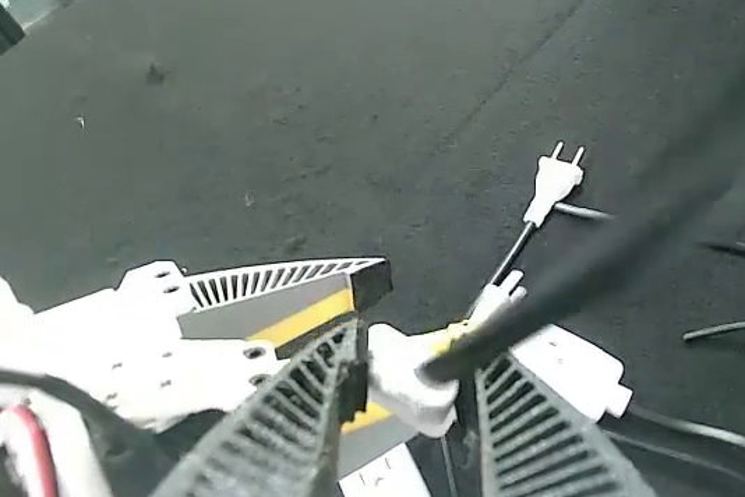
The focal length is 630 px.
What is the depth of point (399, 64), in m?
0.398
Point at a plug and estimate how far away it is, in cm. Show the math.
Location: (560, 176)
Endpoints: (535, 180), (571, 190)
Apparent size = sqrt((571 - 535)^2 + (190 - 180)^2) = 37 px
Real size: about 2.0 cm
Distance from the camera = focal length * real size / apparent size = 630 * 2.0 / 37 = 34.1 cm
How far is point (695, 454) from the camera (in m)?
0.254
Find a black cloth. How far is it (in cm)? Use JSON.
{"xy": [309, 84], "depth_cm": 40.2}
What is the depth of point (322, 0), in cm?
44.1
